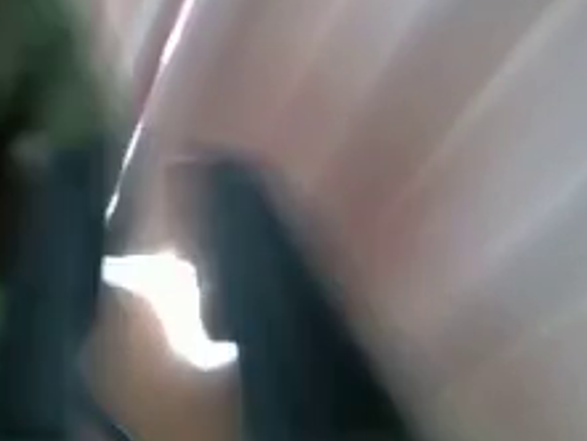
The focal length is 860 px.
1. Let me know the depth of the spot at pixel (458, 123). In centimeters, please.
Close to 73.7 cm.
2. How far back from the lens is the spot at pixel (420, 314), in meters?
Estimated at 0.887 m.
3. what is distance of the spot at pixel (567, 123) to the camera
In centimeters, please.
Roughly 66.8 cm from the viewpoint.
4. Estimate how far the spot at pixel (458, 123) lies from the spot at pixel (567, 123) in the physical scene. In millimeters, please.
It's about 93 mm.
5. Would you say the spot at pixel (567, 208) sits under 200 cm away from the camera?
yes
